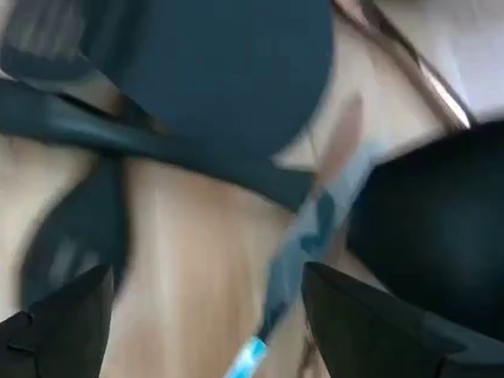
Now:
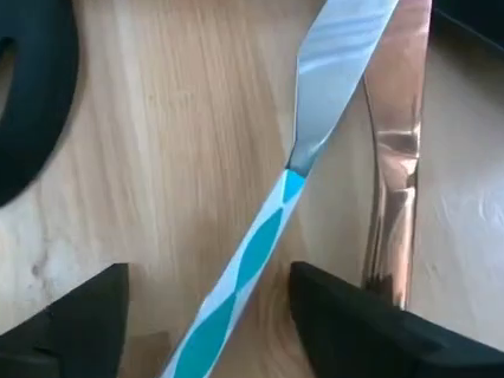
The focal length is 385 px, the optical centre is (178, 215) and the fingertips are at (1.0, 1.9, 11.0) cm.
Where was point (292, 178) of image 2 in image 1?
[258, 343]
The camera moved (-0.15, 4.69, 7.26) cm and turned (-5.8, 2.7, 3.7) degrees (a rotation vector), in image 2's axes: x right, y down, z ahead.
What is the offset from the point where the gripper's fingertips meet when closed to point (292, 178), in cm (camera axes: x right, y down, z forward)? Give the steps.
In image 1: (258, 343)
Lens distortion: small
Without the rotation = (258, 343) rotated by (5.8, -2.7, -3.7) degrees = (244, 295)
Parallax in y = 295 − 178 = 117 px
Pixels from centre = 295 − 215 = 80 px
Depth = (focal length × move down − pixels from centre × move ahead) / parallax = (385 × 4.69 − 80 × 7.26) / 117 = (1805.65 − 580.8) / 117 = 1224.85 / 117 = 10.5 cm
Right of the camera = (x − centre x) × depth / focal length = (292 − 178) × 10.5 / 385 = 3.1 cm
Down from the camera = (y − centre y) × depth / focal length = (178 − 215) × 10.5 / 385 = -1.0 cm
From the fingertips = (right, down, depth) − fingertips = (3.1, -1.0, 10.5) − (1.0, 1.9, 11.0) = (2.1, -2.9, -0.5) cm
Between the fingers? no
